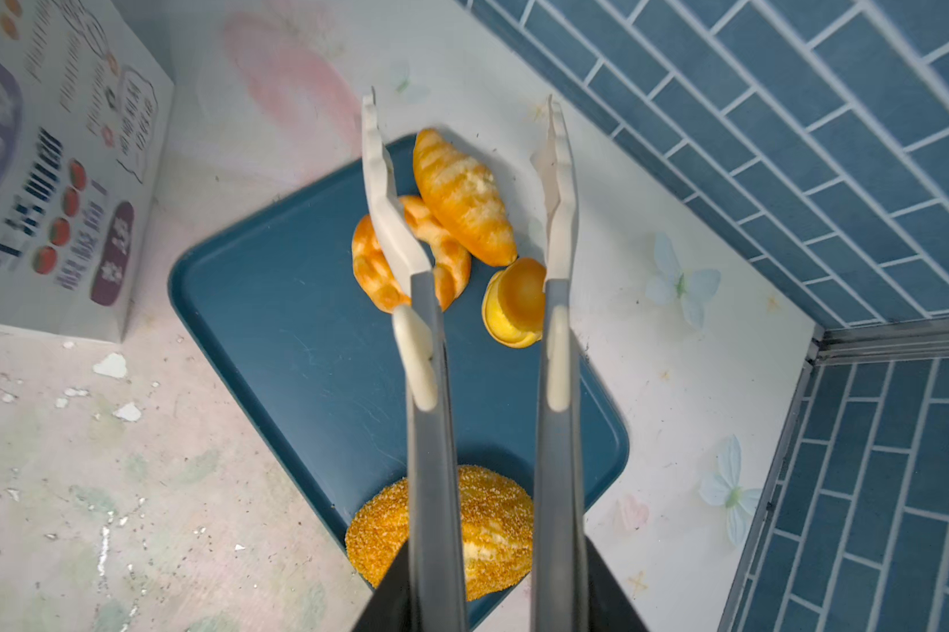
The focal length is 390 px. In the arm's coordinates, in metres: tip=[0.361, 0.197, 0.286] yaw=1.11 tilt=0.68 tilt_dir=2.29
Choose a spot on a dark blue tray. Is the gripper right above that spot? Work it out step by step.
Dark blue tray: at (292, 334)
Where the gripper would land: (399, 441)
Error right in the image ≈ -0.092 m
Error up in the image ≈ 0.086 m
Image right, in the arm's axes = (cos(yaw), sin(yaw)) = (cos(1.11), sin(1.11)) = (0.445, 0.896)
Image up, in the arm's axes = (-sin(yaw), cos(yaw)) = (-0.896, 0.445)
Move = error right × image right + error up × image up = -0.092 × (0.445, 0.896) + 0.086 × (-0.896, 0.445) = (-0.118, -0.044) m
Goal = tip + move = (0.361, 0.197) + (-0.118, -0.044) = (0.243, 0.153) m
Length of the move = √((-0.118)² + (-0.044)²) = 0.126 m
Lined up (within 0.02 m)? 0.126 ≥ 0.02, so no
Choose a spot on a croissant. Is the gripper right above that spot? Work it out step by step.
Croissant: at (456, 184)
Where the gripper would land: (399, 441)
Error right in the image ≈ 0.033 m
Error up in the image ≈ 0.201 m
Image right, in the arm's axes = (cos(yaw), sin(yaw)) = (cos(1.11), sin(1.11)) = (0.445, 0.896)
Image up, in the arm's axes = (-sin(yaw), cos(yaw)) = (-0.896, 0.445)
Move = error right × image right + error up × image up = 0.033 × (0.445, 0.896) + 0.201 × (-0.896, 0.445) = (-0.165, 0.119) m
Goal = tip + move = (0.361, 0.197) + (-0.165, 0.119) = (0.196, 0.316) m
Length of the move = √((-0.165)² + 0.119²) = 0.203 m
Lined up (within 0.02 m)? 0.203 ≥ 0.02, so no
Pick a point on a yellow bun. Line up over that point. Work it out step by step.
Yellow bun: at (498, 510)
Where the gripper would land: (399, 441)
Error right in the image ≈ 0.075 m
Error up in the image ≈ -0.047 m
Image right, in the arm's axes = (cos(yaw), sin(yaw)) = (cos(1.11), sin(1.11)) = (0.445, 0.896)
Image up, in the arm's axes = (-sin(yaw), cos(yaw)) = (-0.896, 0.445)
Move = error right × image right + error up × image up = 0.075 × (0.445, 0.896) + (-0.047) × (-0.896, 0.445) = (0.075, 0.046) m
Goal = tip + move = (0.361, 0.197) + (0.075, 0.046) = (0.436, 0.243) m
Length of the move = √(0.075² + 0.046²) = 0.088 m
Lined up to begin with (within 0.02 m)? 0.088 ≥ 0.02, so no
